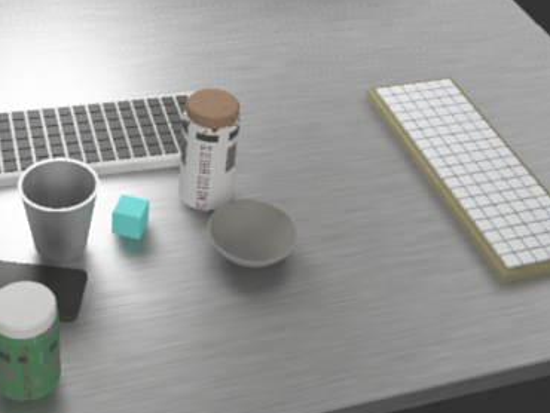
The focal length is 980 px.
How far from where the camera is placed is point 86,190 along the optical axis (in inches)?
41.48

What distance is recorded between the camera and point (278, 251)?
42.88 inches

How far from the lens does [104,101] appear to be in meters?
1.243

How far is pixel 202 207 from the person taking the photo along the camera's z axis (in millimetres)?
1124

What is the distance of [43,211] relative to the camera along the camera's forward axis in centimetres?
98.8

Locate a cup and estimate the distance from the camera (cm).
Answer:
(58, 192), 106.6 cm

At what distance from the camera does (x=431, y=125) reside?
128.1cm

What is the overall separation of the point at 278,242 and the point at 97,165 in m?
0.236

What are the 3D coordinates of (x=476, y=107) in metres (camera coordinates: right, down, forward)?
(0.270, -0.133, 1.323)

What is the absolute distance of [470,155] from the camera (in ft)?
4.074

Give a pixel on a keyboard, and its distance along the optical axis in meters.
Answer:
(81, 137), 1.180 meters

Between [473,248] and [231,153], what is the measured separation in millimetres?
299

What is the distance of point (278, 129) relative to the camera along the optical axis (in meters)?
1.262

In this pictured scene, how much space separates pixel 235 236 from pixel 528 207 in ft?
1.158

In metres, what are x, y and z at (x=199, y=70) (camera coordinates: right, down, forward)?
(-0.103, -0.187, 1.341)
